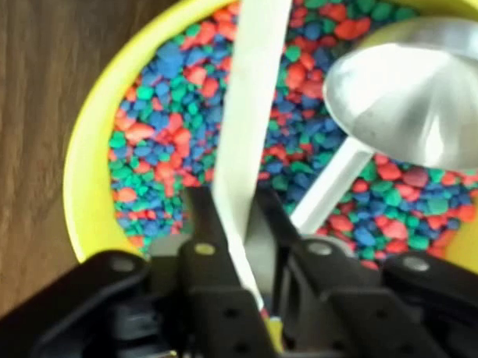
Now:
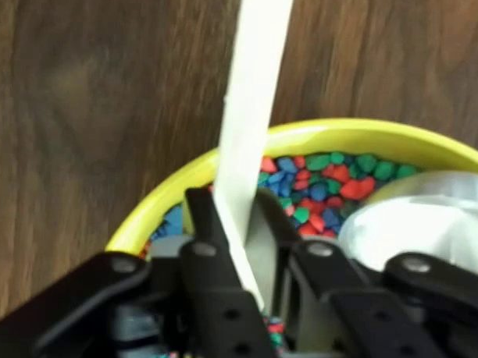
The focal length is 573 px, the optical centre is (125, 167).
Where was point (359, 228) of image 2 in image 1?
[347, 72]
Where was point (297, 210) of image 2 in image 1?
[288, 48]
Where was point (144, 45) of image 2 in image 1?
out of view
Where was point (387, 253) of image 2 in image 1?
[370, 95]
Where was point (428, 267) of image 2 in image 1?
on the gripper
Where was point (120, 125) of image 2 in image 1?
out of view
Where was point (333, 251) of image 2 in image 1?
on the gripper
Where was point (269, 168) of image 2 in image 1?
hidden
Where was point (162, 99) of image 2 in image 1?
out of view
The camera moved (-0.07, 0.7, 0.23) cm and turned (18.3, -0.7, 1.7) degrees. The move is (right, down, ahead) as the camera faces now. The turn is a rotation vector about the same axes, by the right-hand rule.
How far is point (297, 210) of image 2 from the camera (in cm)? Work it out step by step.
In image 1: (288, 48)
Lens distortion: small
Without the rotation = (288, 48) rotated by (-18.3, 0.7, -1.7) degrees = (292, 228)
Parallax in y = 228 - 210 = 18 px
Pixels from centre = 228 - 167 = 61 px
Depth = (focal length * move down - pixels from centre * move ahead) / parallax = (573 * 0.7 - 61 * 0.23) / 18 = (401.1 - 14.03) / 18 = 387.07 / 18 = 21.5 cm
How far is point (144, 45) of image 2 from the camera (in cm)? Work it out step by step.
In image 1: out of view, so can't triangulate
Estimated depth ≈ 24.9 cm
